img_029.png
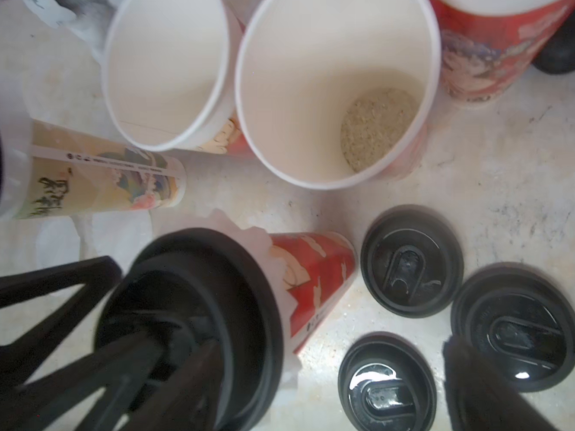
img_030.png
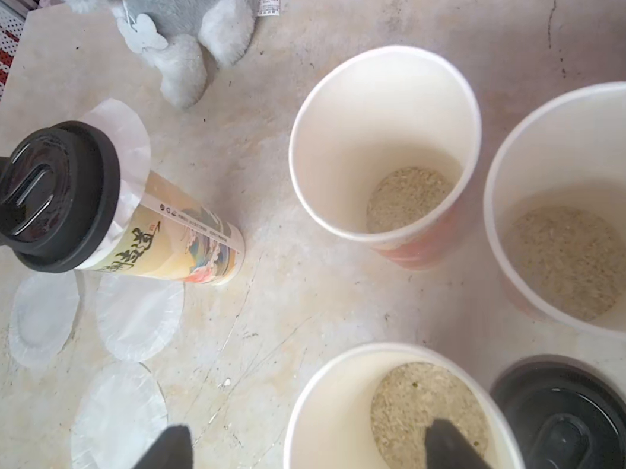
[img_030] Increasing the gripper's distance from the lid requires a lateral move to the left.
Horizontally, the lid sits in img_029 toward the right.
